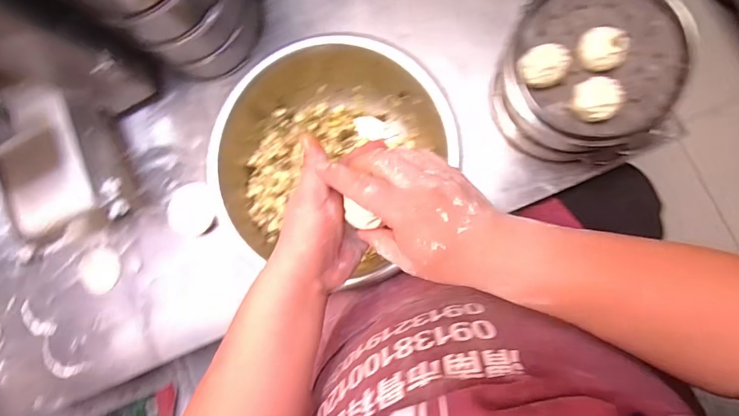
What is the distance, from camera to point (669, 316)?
246 millimetres

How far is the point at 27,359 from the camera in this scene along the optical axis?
2.201ft

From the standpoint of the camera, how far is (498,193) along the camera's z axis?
558mm

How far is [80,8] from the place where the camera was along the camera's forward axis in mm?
475

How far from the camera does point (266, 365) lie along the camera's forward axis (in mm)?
292

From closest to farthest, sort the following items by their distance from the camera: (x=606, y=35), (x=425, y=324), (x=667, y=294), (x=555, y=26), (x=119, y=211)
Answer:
1. (x=667, y=294)
2. (x=425, y=324)
3. (x=606, y=35)
4. (x=555, y=26)
5. (x=119, y=211)

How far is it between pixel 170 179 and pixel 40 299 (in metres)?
0.309

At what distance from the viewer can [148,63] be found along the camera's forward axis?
61.7 cm

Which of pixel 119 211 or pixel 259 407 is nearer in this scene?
pixel 259 407

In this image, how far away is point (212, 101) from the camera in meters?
0.640

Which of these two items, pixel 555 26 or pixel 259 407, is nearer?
pixel 259 407

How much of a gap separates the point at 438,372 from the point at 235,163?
1.359 ft

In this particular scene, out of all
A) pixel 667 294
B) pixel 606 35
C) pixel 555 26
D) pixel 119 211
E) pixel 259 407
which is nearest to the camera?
pixel 667 294

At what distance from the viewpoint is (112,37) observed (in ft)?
1.801

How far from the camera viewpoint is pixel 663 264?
254 mm

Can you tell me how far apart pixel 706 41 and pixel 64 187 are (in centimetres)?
183.5

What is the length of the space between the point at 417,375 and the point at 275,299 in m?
0.119

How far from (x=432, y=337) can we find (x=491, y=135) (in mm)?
347

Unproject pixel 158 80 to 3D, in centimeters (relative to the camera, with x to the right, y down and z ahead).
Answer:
(-34.8, -21.0, 64.1)

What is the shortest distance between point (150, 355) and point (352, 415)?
50.0cm

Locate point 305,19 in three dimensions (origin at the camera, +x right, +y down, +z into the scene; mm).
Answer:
(-105, -309, 640)

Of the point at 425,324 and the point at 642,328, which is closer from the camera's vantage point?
the point at 642,328

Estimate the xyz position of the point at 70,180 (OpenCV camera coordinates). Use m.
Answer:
(-0.462, -0.042, 0.602)
